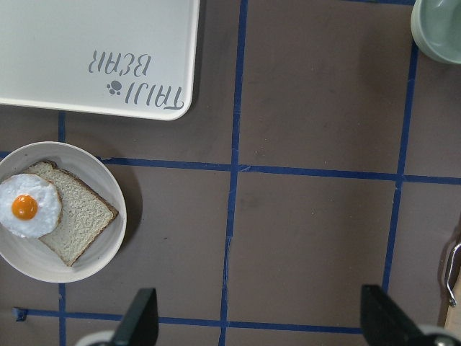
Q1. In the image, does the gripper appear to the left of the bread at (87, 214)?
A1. no

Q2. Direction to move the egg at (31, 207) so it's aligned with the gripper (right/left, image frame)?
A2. right

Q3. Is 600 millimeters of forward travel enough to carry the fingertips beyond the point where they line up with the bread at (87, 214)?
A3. yes

